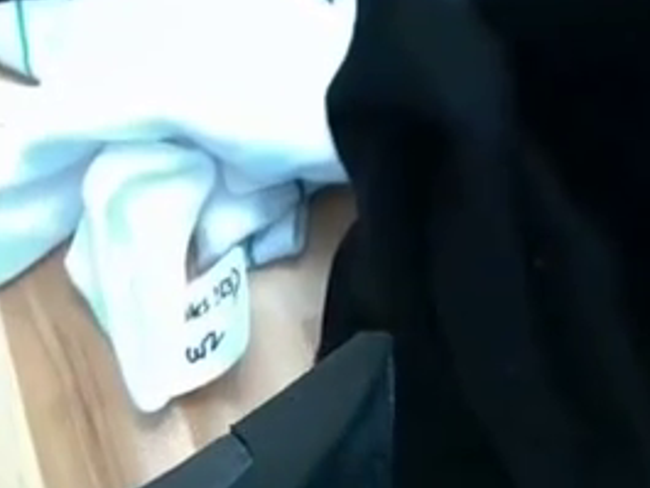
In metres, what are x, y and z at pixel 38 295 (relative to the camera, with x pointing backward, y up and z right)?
(-0.277, -0.017, -0.092)

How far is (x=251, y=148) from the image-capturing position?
245 mm

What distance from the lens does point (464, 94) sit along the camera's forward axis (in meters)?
0.147

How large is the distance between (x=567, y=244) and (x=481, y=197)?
1.9 cm

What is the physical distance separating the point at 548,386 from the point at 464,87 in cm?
6.1

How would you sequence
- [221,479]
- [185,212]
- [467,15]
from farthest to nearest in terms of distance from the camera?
[185,212] → [467,15] → [221,479]

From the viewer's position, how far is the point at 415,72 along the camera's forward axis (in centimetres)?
15.4

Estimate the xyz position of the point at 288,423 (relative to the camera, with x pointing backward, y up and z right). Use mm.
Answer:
(-76, -17, -3)

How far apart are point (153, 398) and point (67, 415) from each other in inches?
1.15

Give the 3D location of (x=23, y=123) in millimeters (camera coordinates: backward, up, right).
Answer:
(-272, 39, -95)

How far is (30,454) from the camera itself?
0.830 ft

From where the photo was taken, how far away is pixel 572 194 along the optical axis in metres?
0.148

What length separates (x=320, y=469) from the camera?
6.8 centimetres

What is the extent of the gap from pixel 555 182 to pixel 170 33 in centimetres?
15.8

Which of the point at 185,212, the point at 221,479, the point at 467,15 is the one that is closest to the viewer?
the point at 221,479

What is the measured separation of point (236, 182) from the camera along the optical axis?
0.257 metres

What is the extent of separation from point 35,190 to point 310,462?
0.218 m

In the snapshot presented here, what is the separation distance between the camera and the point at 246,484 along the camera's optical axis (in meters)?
0.066

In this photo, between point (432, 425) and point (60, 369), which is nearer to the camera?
point (432, 425)

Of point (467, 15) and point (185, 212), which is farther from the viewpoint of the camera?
point (185, 212)

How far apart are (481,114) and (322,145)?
99 millimetres

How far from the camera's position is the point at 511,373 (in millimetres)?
157

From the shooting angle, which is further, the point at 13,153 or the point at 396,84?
the point at 13,153
